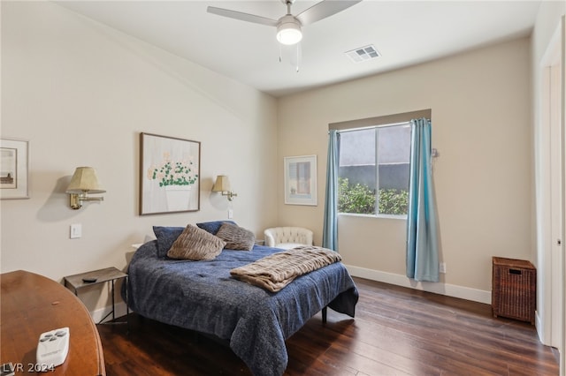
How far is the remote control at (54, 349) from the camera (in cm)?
94.3
